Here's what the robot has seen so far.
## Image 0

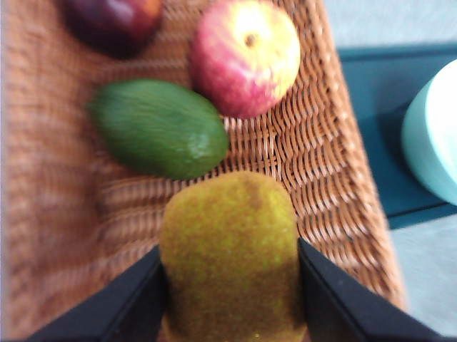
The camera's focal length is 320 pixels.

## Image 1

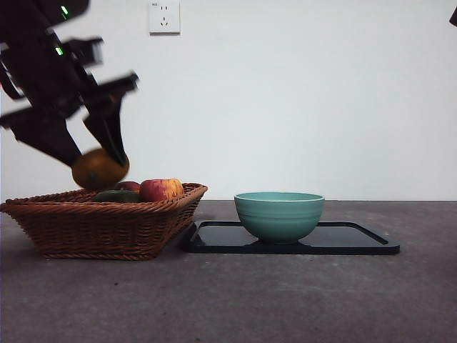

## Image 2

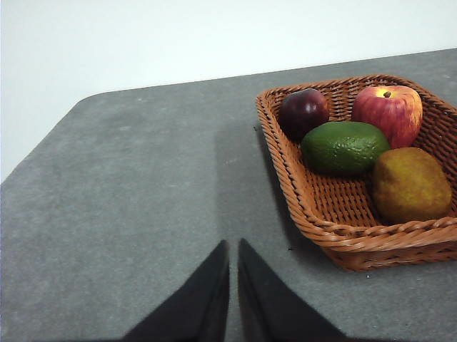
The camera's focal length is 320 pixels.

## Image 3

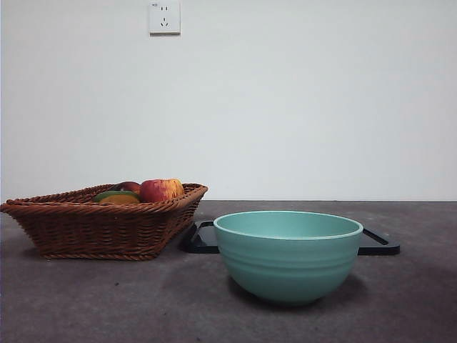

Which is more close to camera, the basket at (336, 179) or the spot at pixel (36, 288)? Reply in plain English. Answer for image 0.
The spot at pixel (36, 288), I think.
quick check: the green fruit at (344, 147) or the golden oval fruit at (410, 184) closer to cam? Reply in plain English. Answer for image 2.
The golden oval fruit is the nearer one.
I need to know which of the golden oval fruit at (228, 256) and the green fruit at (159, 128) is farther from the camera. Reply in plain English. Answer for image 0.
The green fruit lies farther out.
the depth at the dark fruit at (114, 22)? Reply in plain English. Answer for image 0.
7.6 in.
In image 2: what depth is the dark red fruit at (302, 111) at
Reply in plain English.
Depth: 14.9 in.
